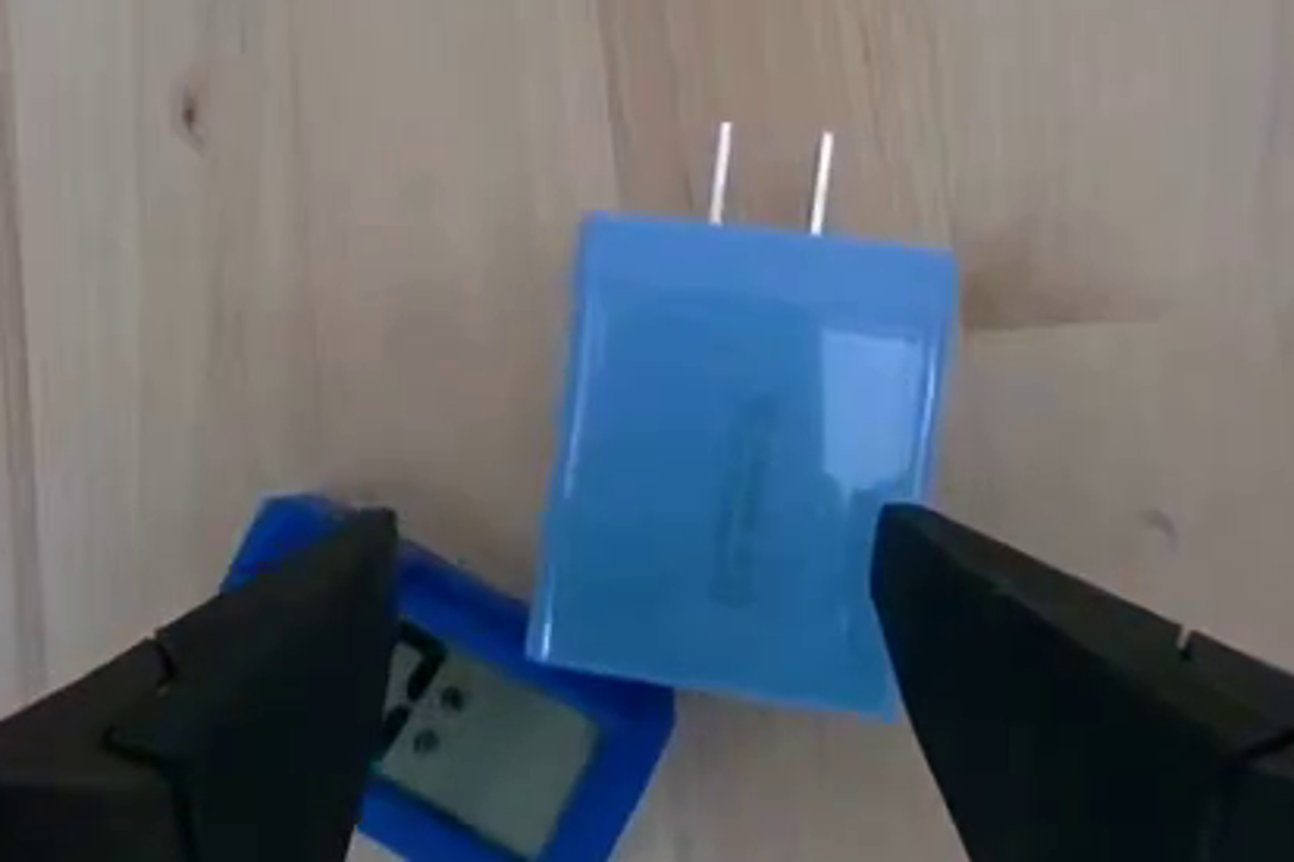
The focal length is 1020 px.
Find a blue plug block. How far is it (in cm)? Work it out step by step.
Location: (747, 459)
Edge pixels: (710, 690), (773, 230)
Apparent span = sqrt((773 - 710)^2 + (690 - 230)^2) = 464 px
Real span: about 5.5 cm
Depth = focal length * real span / apparent span = 1020 * 5.5 / 464 = 12.1 cm
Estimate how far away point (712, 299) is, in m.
0.121
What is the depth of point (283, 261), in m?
0.154
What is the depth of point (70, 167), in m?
0.159
